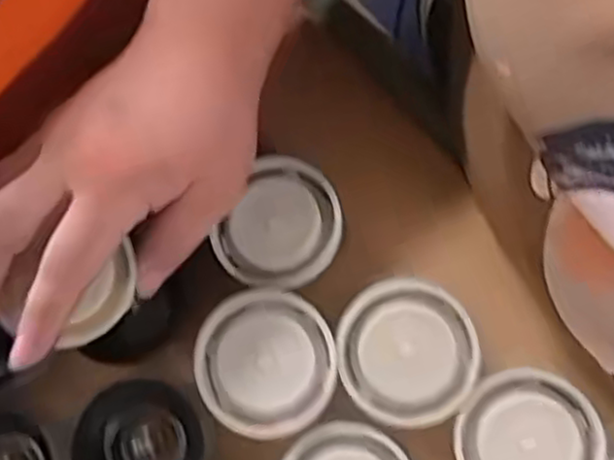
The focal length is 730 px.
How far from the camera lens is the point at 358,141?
1.312ft

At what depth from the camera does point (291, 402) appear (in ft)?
1.078

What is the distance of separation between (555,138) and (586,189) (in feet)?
0.071

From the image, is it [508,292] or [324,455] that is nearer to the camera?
[324,455]

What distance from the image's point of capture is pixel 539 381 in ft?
1.060

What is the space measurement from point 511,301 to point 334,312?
0.090 meters

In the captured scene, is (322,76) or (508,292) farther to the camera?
(322,76)

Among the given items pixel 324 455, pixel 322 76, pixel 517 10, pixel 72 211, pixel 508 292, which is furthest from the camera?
pixel 322 76

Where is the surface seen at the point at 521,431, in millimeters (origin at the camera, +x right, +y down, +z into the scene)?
(94, 89, 319)

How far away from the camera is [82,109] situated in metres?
0.316

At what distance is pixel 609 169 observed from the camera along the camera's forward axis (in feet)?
0.786

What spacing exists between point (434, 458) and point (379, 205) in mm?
132

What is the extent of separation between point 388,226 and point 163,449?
160 millimetres

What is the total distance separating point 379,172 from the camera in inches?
15.55

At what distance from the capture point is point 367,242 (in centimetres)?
38.6

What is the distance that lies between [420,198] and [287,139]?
0.078 meters

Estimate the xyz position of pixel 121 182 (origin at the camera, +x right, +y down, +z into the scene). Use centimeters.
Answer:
(-7.5, -1.9, 29.7)

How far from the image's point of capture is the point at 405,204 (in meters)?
0.391

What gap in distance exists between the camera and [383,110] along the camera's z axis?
406 millimetres

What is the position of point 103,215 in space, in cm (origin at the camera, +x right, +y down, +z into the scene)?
(-8.2, -0.6, 29.7)

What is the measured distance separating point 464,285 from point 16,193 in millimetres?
218

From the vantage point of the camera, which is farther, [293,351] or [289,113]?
[289,113]

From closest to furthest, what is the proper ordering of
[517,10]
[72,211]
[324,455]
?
[517,10]
[72,211]
[324,455]
